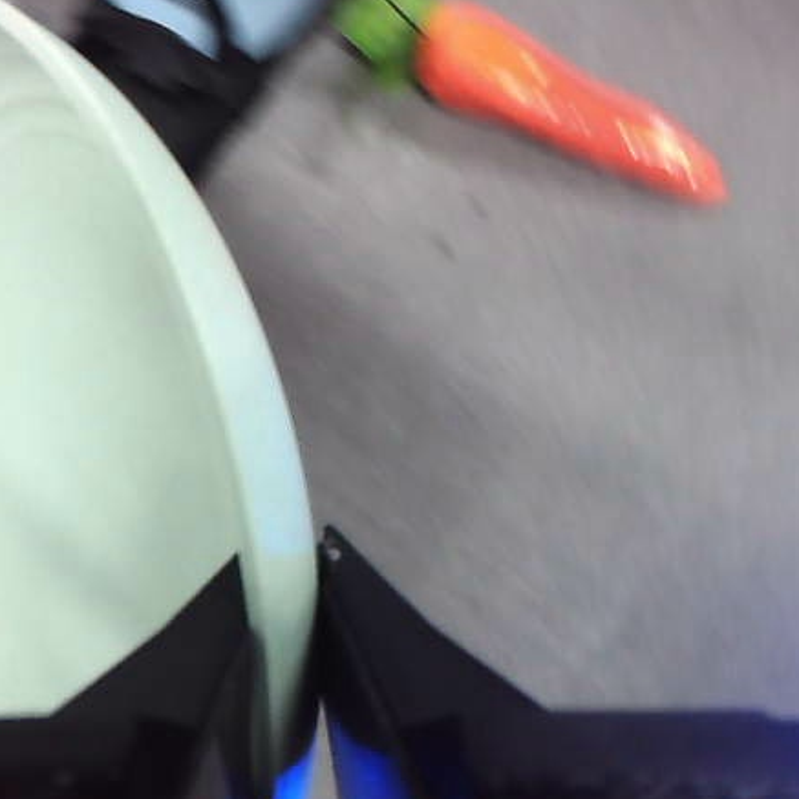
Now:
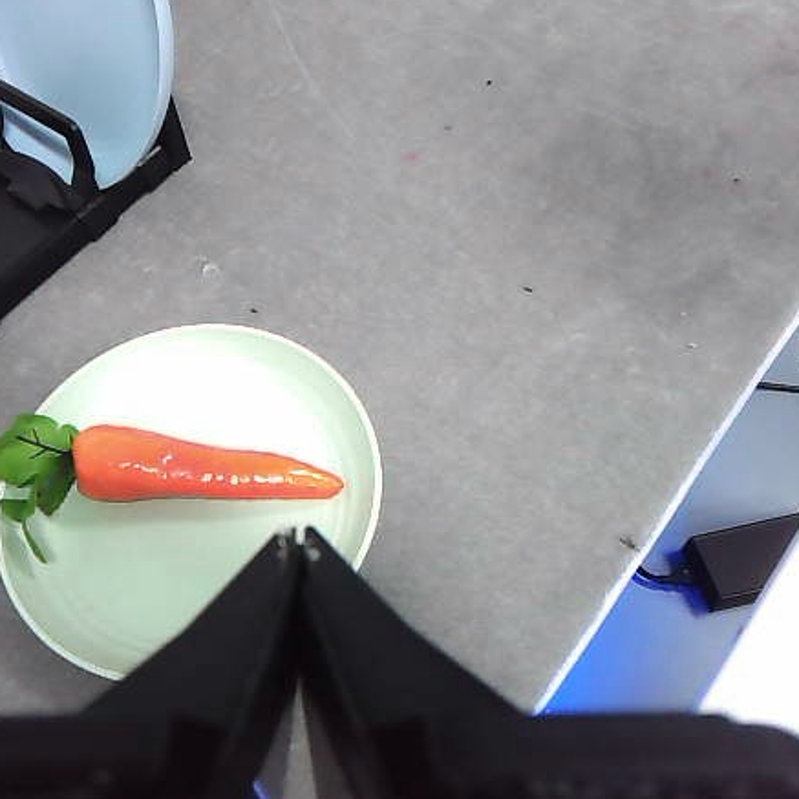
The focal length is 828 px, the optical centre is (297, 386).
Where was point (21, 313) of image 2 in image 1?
hidden
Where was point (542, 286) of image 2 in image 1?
out of view
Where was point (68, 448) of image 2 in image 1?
hidden
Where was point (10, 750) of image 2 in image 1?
on the gripper
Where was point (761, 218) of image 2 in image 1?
out of view
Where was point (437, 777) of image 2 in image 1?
on the gripper
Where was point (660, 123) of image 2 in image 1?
out of view
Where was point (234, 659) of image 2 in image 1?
on the gripper
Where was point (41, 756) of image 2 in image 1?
on the gripper
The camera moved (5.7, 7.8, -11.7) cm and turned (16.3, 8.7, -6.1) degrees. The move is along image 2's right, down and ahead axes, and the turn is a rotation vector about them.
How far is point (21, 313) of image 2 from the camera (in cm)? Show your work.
In image 1: hidden, so can't triangulate
Estimated depth ≈ 53.0 cm
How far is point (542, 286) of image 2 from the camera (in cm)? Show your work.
In image 1: out of view, so can't triangulate
Estimated depth ≈ 49.3 cm
